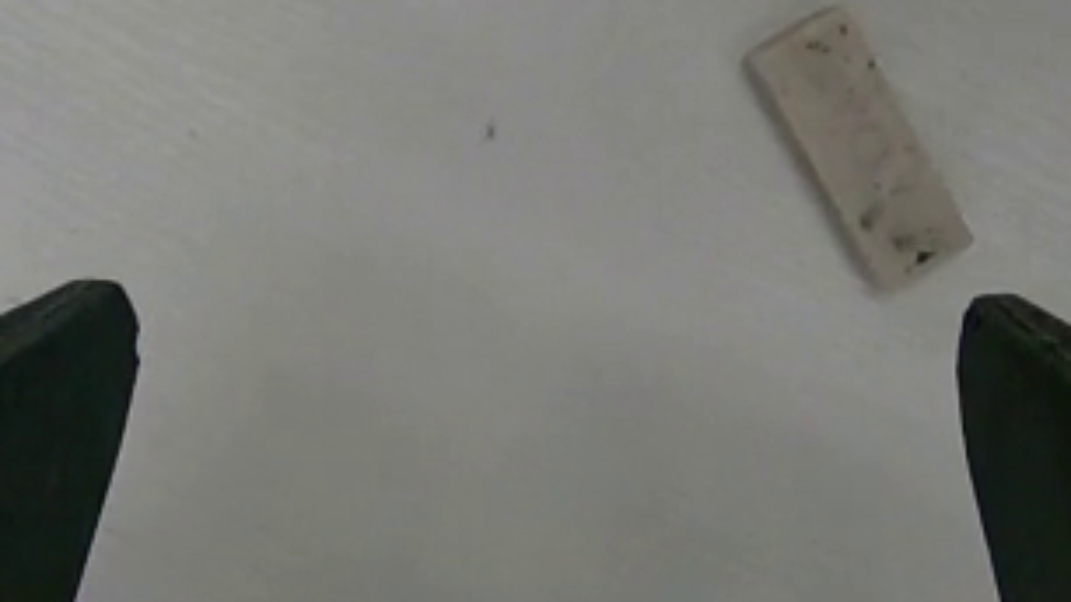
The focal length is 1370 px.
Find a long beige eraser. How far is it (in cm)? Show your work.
Position in the image: (824, 85)
Edges: (792, 30), (927, 264)
Span in pixels = sqrt((927 - 792)^2 + (264 - 30)^2) = 270 px
Actual span: about 5.2 cm
Depth = focal length * actual span / span in pixels = 1370 * 5.2 / 270 = 26.4 cm
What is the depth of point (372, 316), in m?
0.261
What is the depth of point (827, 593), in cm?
28.0
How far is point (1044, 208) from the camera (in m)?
0.276
